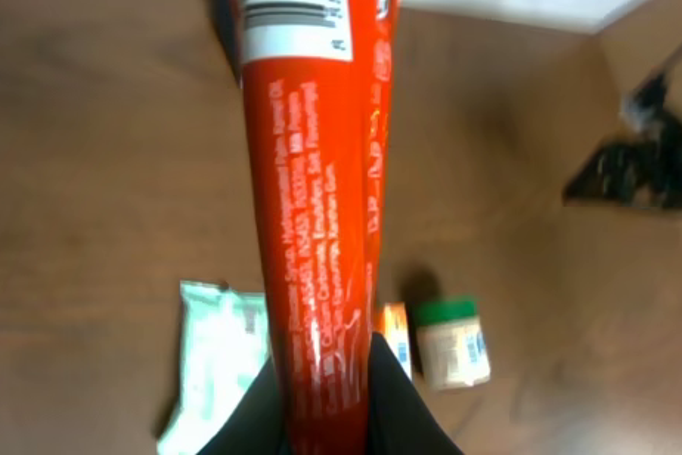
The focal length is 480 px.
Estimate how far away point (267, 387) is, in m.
0.070
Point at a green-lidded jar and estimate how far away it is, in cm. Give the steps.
Position in the image: (456, 367)
Edge pixels: (442, 301), (460, 386)
Size in pixels = √((460 − 442)² + (386 − 301)²) = 87 px
True size ≈ 8.2 cm
Distance from the camera = focal length × true size ÷ size in pixels = 480 × 8.2 ÷ 87 = 45.2 cm
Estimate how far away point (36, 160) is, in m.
0.396
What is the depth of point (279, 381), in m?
0.070
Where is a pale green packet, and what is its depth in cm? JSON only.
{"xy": [223, 358], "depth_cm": 39.8}
